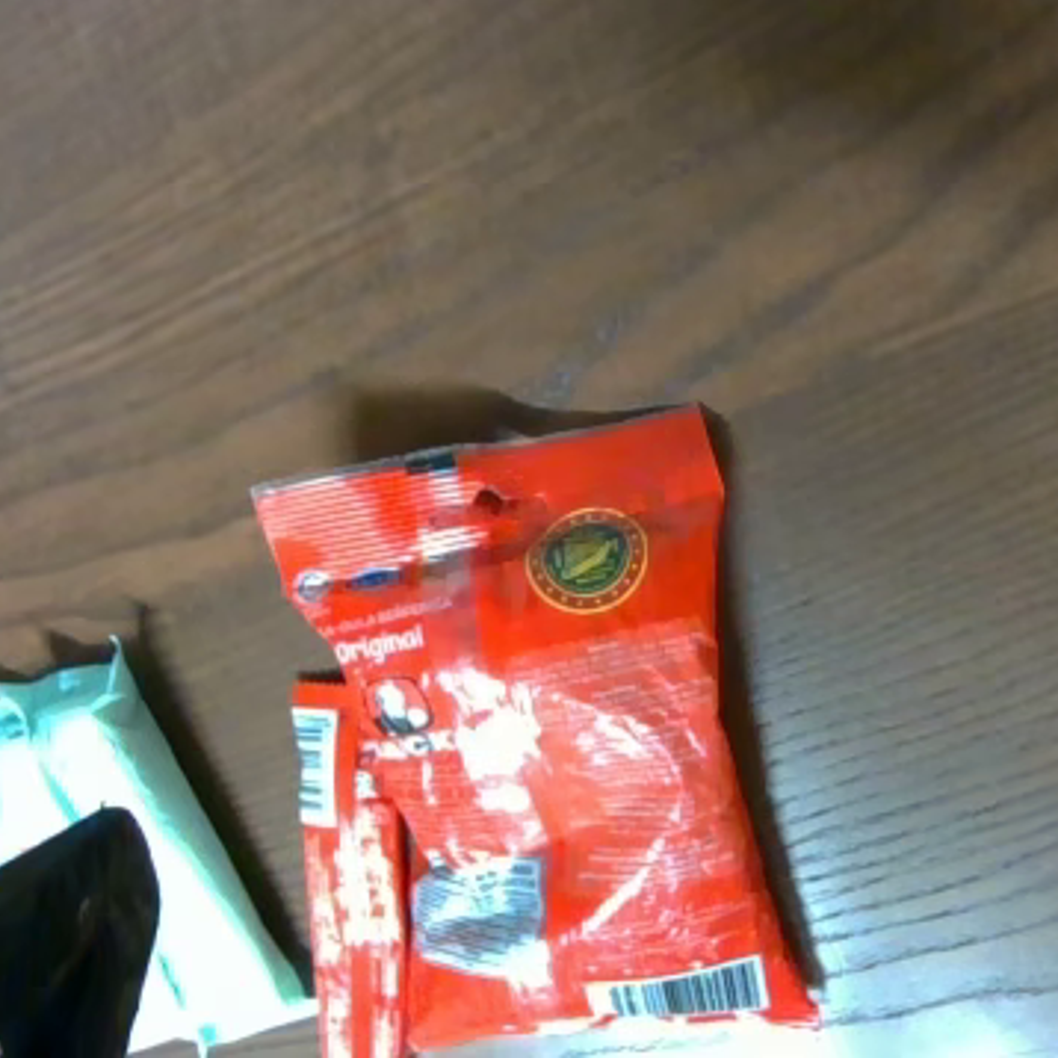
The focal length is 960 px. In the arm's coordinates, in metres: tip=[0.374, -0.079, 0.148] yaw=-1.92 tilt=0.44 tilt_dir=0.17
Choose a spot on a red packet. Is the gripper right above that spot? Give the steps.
Red packet: pixel (545, 737)
Where the gripper would land: (750, 628)
Error right in the picture ≈ -0.044 m
Error up in the picture ≈ -0.022 m
Picture right, in the arm's axes = (cos(yaw), sin(yaw)) = (cos(-1.92), sin(-1.92)) = (-0.342, -0.940)
Picture up, in the arm's axes = (-sin(yaw), cos(yaw)) = (0.940, -0.342)
Move = error right × picture right + error up × picture up = -0.044 × (-0.342, -0.940) + (-0.022) × (0.940, -0.342) = (-0.006, 0.049) m
Goal = tip + move = (0.374, -0.079) + (-0.006, 0.049) = (0.368, -0.030) m
Distance to move = √((-0.006)² + 0.049²) = 0.049 m
Lined up (within 0.02 m)? 0.049 ≥ 0.02, so no
